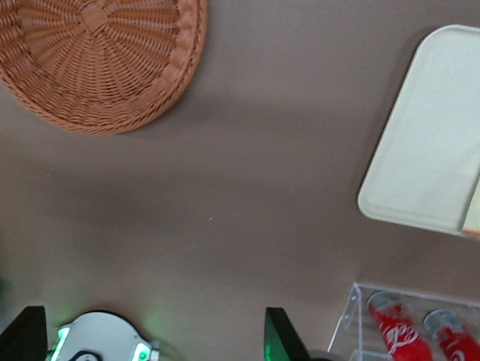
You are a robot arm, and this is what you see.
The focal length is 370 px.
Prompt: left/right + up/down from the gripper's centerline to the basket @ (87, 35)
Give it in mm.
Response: I'd say 118 mm left and 205 mm up.

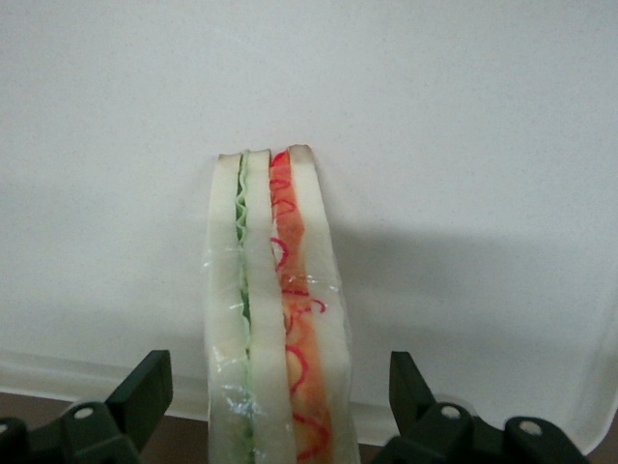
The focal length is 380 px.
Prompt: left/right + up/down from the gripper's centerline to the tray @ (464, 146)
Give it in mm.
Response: I'd say 89 mm right and 92 mm up.

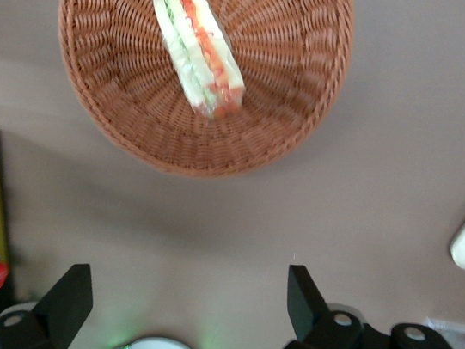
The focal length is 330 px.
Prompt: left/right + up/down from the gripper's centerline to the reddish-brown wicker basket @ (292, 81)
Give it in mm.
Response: I'd say 101 mm right and 108 mm up.

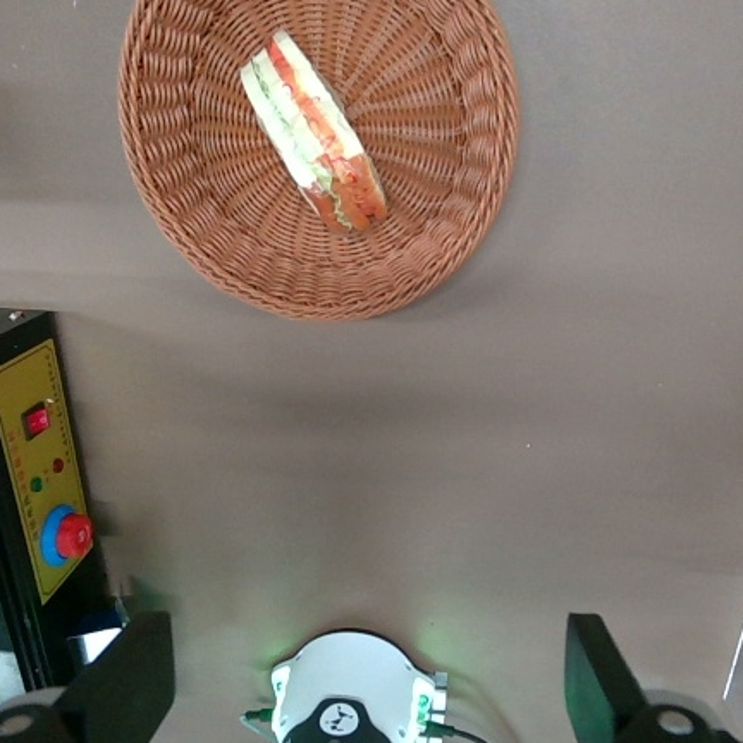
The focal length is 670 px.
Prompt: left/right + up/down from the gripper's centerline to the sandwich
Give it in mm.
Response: I'd say 59 mm left and 188 mm up.

